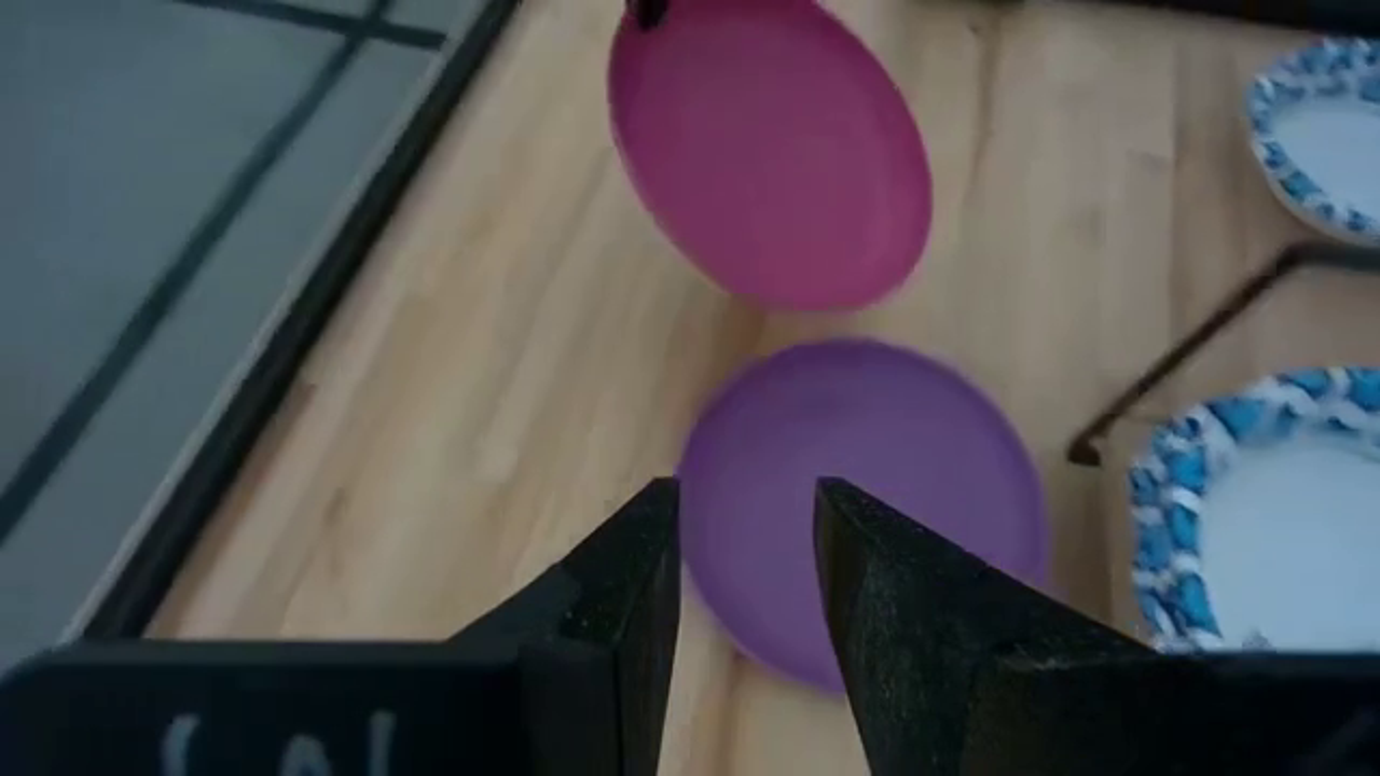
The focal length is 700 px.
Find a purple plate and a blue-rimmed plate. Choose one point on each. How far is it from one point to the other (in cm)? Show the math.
Purple plate: pixel (846, 408), depth: about 41.3 cm
Blue-rimmed plate: pixel (1316, 95), depth: about 49.4 cm
Difference in the image plane: about 41.8 cm
Depth difference = 49.4 - 41.3 = 8.1 cm
Distance = sqrt(difference in the image plane^2 + depth difference^2) = sqrt(41.8^2 + 8.1^2) = 42.6 cm
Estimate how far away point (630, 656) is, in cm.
6.4
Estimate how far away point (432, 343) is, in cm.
44.7
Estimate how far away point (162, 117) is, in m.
1.81
